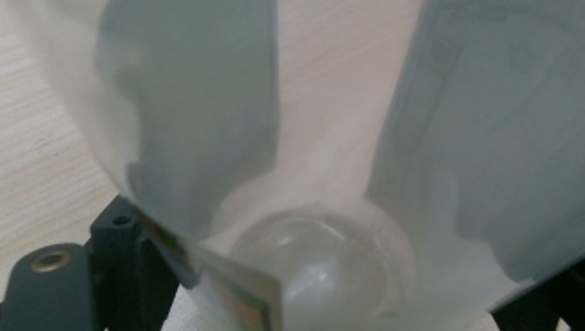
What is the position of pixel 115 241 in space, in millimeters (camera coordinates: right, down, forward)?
(-32, 14, 69)

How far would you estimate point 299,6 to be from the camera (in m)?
0.209

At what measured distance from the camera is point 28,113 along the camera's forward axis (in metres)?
0.162

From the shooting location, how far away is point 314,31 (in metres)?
0.200

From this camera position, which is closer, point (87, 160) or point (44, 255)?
point (44, 255)

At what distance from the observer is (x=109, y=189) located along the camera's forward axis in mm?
144

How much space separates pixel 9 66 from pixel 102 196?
9.2 cm

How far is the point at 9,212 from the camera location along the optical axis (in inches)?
5.42

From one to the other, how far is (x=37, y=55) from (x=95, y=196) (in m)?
0.097

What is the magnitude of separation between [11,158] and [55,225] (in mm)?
39

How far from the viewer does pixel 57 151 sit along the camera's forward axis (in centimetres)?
15.2

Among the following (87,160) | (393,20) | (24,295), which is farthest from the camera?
(393,20)

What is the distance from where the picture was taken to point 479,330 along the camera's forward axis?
0.325 feet

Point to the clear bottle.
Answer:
(321, 160)

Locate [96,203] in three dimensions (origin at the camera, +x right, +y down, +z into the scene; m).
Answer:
(-0.071, 0.014, 0.140)

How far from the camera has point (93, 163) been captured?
5.89 inches
